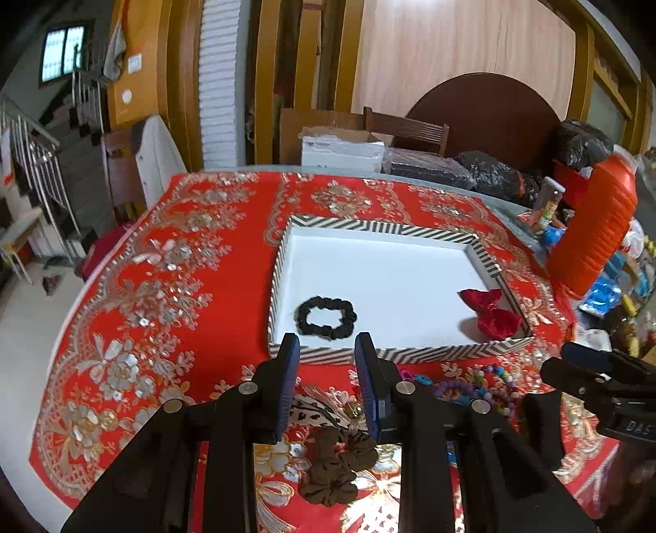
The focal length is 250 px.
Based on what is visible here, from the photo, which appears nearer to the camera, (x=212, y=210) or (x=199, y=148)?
(x=212, y=210)

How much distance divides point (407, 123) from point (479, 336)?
3.053 ft

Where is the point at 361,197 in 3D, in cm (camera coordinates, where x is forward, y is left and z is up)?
(53.7, -7.4, 17.2)

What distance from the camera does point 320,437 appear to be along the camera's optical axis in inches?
6.92

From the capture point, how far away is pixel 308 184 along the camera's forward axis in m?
0.565

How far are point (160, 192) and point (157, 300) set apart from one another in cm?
87.9

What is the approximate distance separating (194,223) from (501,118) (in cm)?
145.7

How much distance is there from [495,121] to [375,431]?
148.1 centimetres

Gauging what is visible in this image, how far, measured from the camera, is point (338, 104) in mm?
905

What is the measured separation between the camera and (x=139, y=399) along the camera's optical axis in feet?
0.593

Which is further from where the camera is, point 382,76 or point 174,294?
point 382,76

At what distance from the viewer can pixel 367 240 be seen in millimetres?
406

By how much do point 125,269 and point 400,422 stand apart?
431mm

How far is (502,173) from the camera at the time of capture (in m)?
0.775

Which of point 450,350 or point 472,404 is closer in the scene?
point 472,404

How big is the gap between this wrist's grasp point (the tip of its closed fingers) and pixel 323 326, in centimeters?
13.0

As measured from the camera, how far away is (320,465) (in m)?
0.152

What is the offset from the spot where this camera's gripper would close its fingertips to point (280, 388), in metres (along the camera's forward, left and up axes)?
(-0.048, 0.017, -0.006)

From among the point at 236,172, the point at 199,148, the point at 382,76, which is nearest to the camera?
the point at 236,172

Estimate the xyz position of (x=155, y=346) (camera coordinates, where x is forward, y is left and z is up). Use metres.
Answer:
(0.231, 0.197, -0.081)

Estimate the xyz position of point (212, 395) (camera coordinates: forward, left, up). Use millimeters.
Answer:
(204, 111, -116)

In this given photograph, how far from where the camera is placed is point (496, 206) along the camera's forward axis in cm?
66.2

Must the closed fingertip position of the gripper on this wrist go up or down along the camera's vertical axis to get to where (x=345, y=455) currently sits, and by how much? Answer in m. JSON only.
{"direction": "down", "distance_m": 0.108}

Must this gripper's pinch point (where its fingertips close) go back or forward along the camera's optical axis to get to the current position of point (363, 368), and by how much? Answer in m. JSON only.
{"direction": "back", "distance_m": 0.034}

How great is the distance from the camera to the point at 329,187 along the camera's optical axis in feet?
1.850

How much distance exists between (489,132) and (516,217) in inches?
27.52

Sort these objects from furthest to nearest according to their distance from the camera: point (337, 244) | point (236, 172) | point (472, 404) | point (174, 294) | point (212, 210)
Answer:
point (236, 172), point (212, 210), point (337, 244), point (174, 294), point (472, 404)
